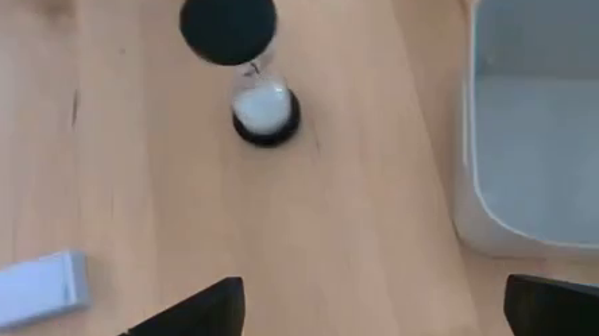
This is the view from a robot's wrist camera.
1. what depth is the white block at
Give it in cm. Reply in plain English.
In this image, the depth of the white block is roughly 26.0 centimetres.
2. Identify whether the white block is left or right of the gripper in the image. Reply in plain English.
For alignment with the white block, the direction of travel is left.
